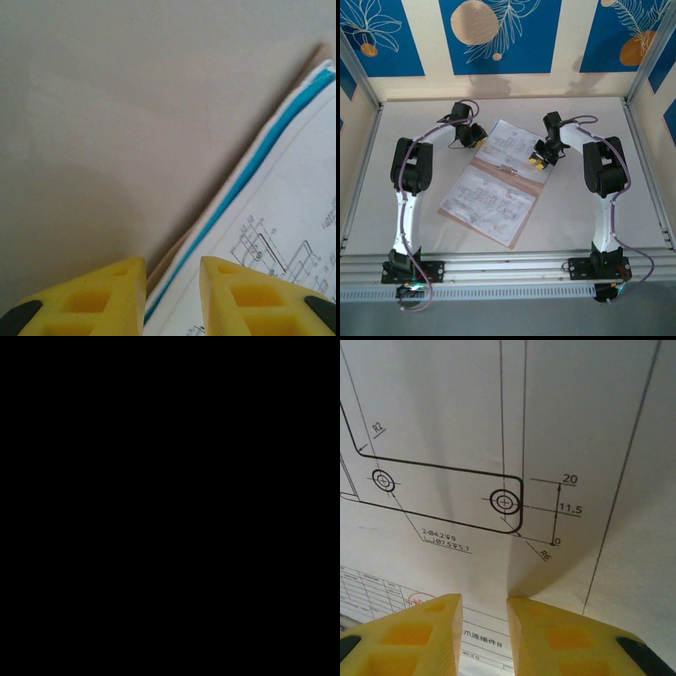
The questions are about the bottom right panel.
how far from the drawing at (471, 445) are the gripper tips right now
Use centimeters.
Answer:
5.9
